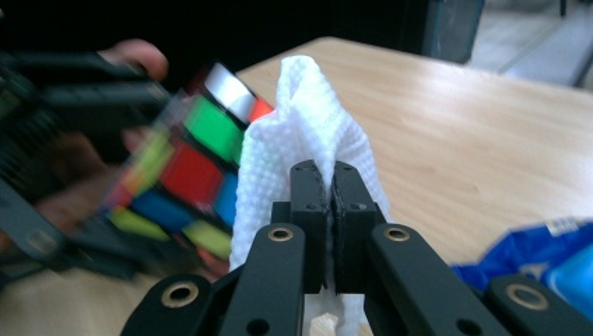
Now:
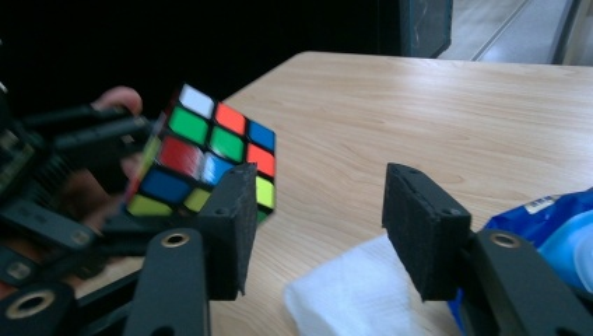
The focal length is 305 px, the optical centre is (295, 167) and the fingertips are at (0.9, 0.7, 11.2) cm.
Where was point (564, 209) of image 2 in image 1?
[587, 234]
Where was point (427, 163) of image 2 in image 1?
[442, 168]
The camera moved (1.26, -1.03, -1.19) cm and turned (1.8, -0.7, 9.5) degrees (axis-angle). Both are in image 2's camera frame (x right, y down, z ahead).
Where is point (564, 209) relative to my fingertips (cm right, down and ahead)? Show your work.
In image 1: (587, 234)
Lens distortion: small
Without the rotation = (587, 234) rotated by (-1.8, 0.7, -9.5) degrees = (604, 194)
Disparity in x = 604 − 564 = 40 px
Pixels from centre = 604 − 295 = 309 px
Depth = (focal length × move right − pixels from centre × move ahead) ÷ disparity = (305 × 1.26 − 309 × (-1.19)) ÷ 40 = (384.3 − (-367.71)) ÷ 40 = 752.01 ÷ 40 = 18.8 cm
Right of the camera ≈ 16.8 cm
Down from the camera ≈ 2.6 cm
Offset = (right, down, depth) − fingertips = (16.8, 2.6, 18.8) − (0.9, 0.7, 11.2) = (15.9, 1.9, 7.6) cm
If I closed now, would that point be between the fingertips? no
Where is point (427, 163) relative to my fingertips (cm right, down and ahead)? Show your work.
In image 1: (442, 168)
Lens distortion: small
Without the rotation = (442, 168) rotated by (-1.8, 0.7, -9.5) degrees = (445, 153)
Disparity in x = 445 − 427 = 18 px
Pixels from centre = 445 − 295 = 150 px
Depth = (focal length × move right − pixels from centre × move ahead) ÷ disparity = (305 × 1.26 − 150 × (-1.19)) ÷ 18 = (384.3 − (-178.5)) ÷ 18 = 562.8 ÷ 18 = 31.3 cm
Right of the camera = (x − centre x) × depth ÷ focal length = (427 − 295) × 31.3 ÷ 305 = 13.5 cm
Down from the camera = (y − centre y) × depth ÷ focal length = (163 − 167) × 31.3 ÷ 305 = -0.4 cm
Offset = (right, down, depth) − fingertips = (13.5, -0.4, 31.3) − (0.9, 0.7, 11.2) = (12.6, -1.1, 20.1) cm
If I closed now, would that point be between the fingertips? no
